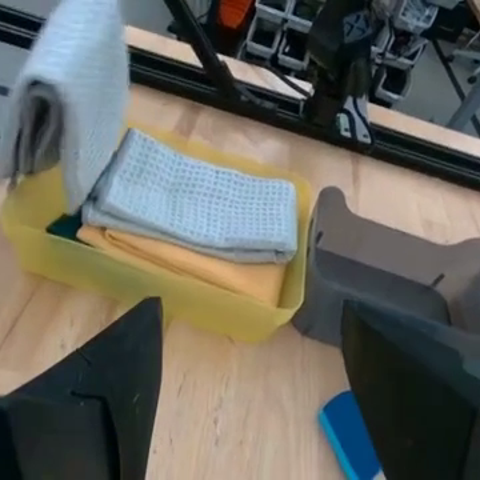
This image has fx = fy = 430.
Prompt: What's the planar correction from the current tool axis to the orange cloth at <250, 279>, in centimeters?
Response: Go 2.0 centimeters right and 11.0 centimeters down.

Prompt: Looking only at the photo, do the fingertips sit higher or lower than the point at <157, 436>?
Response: The fingertips are higher in the photo.

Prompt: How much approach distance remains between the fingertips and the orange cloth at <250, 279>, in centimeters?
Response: It's 25.4 centimeters.

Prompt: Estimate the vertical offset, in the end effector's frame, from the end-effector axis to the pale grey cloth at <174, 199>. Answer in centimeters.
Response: You'd move 4.7 centimeters down.

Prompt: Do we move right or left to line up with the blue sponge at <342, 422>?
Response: The answer is right.

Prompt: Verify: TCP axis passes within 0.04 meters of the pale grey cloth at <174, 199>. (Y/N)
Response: N

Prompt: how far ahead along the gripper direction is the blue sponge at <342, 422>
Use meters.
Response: About 0.172 meters along the axis.

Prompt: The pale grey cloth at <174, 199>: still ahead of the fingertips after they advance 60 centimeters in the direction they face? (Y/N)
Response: N

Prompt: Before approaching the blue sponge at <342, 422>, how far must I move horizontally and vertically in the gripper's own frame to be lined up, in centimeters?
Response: Shift 8.9 centimeters right and 19.6 centimeters down.

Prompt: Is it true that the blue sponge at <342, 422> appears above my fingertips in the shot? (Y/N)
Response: N.

